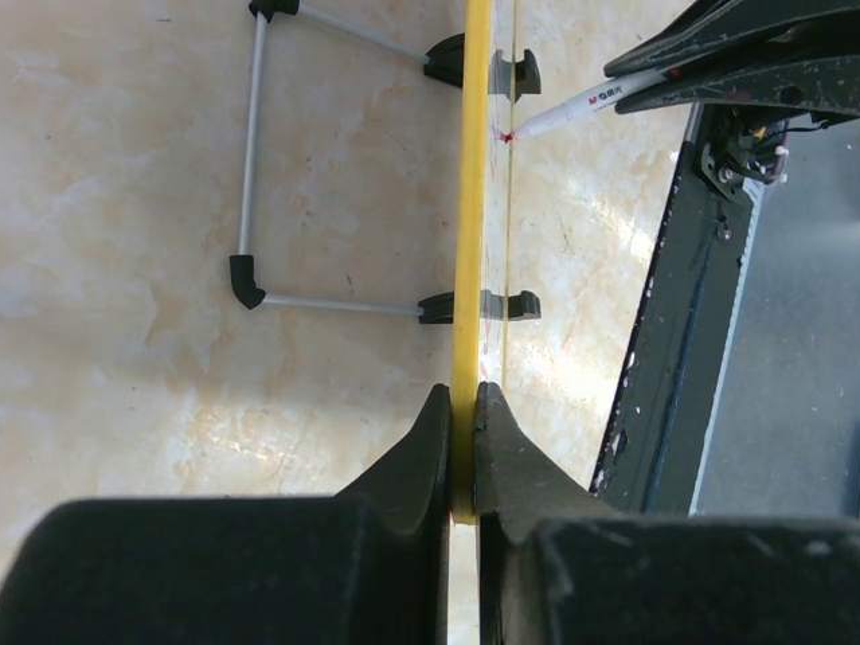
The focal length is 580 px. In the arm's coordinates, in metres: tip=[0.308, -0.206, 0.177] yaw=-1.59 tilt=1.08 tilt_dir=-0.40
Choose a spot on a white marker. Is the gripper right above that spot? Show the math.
White marker: at (589, 101)
Going straight down, the gripper lands at: (275, 386)
Offset right in the picture ≈ 0.105 m
Offset up in the picture ≈ 0.129 m
Picture right, in the arm's axes = (cos(yaw), sin(yaw)) = (cos(-1.59), sin(-1.59)) = (-0.019, -1.000)
Picture up, in the arm's axes = (-sin(yaw), cos(yaw)) = (1.000, -0.019)
Move = offset right × picture right + offset up × picture up = 0.105 × (-0.019, -1.000) + 0.129 × (1.000, -0.019) = (0.127, -0.107) m
Goal = tip + move = (0.308, -0.206) + (0.127, -0.107) = (0.435, -0.313) m
Distance to move = √(0.127² + (-0.107)²) = 0.166 m
Lined up (within 0.02 m)? 0.166 ≥ 0.02, so no
